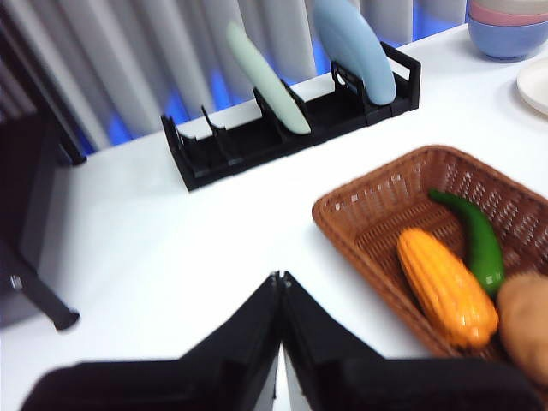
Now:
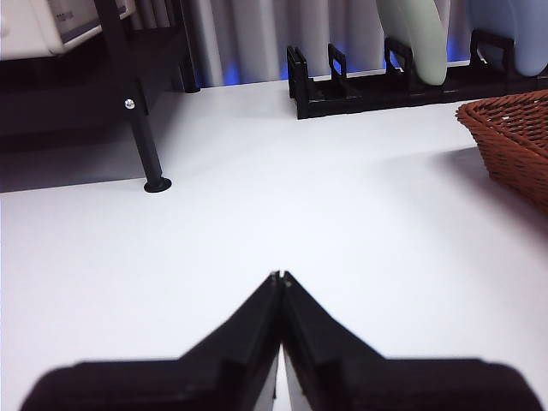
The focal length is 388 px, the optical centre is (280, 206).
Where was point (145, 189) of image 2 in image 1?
[57, 328]
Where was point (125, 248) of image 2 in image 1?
hidden
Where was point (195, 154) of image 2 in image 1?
[96, 265]
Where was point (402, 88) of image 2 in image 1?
[276, 140]
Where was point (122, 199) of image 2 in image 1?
[37, 345]
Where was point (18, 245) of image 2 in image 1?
out of view
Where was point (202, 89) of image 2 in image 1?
[89, 157]
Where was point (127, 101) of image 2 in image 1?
[13, 280]
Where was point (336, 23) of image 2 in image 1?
[207, 61]
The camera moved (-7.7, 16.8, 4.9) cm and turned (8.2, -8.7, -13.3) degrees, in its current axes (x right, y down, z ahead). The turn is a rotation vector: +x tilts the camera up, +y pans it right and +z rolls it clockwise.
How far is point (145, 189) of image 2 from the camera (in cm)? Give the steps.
In image 1: (57, 328)
Lens distortion: small
Corrected for the turn = (57, 328) rotated by (-8.2, 8.7, 13.3) degrees = (94, 332)
Shift in y = 332 - 189 = 143 px
Pixels from centre = 332 - 206 = 126 px
Depth = (focal length · move down - pixels from centre · move ahead) / shift = (388 · 16.8 - 126 · 4.9) / 143 = (6518.4 - 617.4) / 143 = 5901 / 143 = 41.3 cm
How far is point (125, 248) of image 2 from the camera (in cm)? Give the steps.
In image 1: hidden, so can't triangulate
Estimated depth ≈ 33.2 cm
